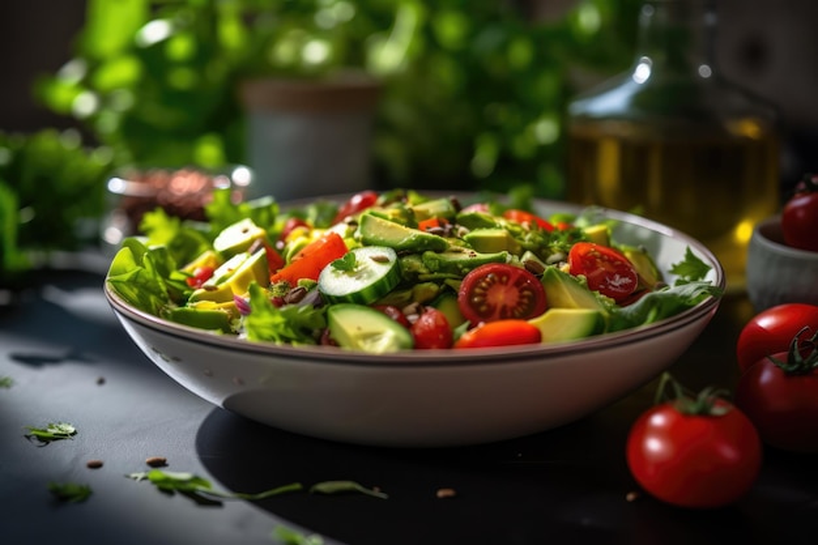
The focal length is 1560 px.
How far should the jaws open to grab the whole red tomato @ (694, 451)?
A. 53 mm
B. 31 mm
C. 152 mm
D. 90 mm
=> A. 53 mm
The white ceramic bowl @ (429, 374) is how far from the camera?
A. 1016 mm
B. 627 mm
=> B. 627 mm
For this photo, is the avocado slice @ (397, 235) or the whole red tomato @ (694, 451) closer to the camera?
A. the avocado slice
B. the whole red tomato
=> B. the whole red tomato
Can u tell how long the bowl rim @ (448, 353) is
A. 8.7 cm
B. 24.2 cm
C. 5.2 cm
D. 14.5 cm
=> B. 24.2 cm
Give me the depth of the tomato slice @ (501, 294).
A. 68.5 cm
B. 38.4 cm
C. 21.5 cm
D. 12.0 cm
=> A. 68.5 cm
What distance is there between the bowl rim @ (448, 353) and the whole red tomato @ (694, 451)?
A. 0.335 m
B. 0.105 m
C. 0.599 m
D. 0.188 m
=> B. 0.105 m
